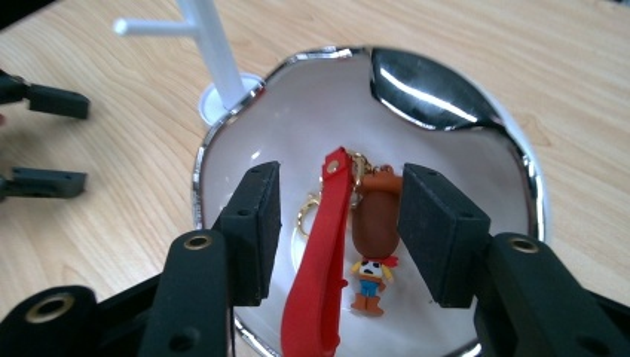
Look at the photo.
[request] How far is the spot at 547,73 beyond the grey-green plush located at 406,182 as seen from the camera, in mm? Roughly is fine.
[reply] not in frame
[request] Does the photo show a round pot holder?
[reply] nope
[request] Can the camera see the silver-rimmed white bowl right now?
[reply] yep
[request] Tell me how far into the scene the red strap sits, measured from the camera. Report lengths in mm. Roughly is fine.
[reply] 121 millimeters
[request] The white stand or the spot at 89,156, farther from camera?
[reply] the spot at 89,156
